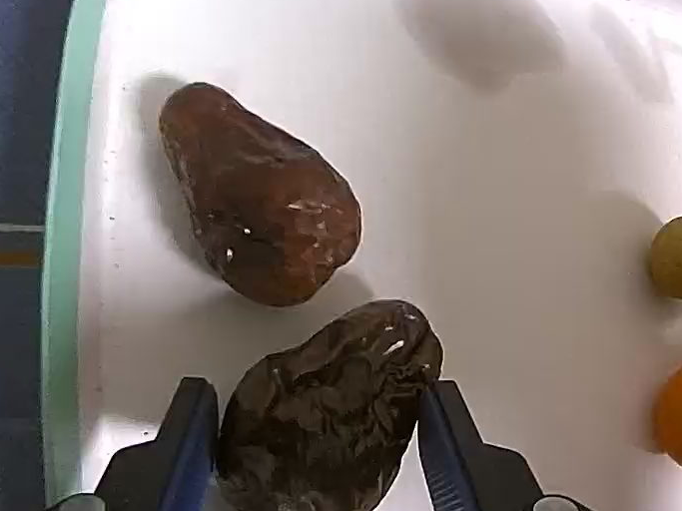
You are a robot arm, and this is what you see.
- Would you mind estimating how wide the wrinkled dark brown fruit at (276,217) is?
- approximately 2.9cm
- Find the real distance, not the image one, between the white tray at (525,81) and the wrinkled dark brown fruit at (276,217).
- approximately 10.4cm
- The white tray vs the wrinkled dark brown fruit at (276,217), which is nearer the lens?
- the wrinkled dark brown fruit
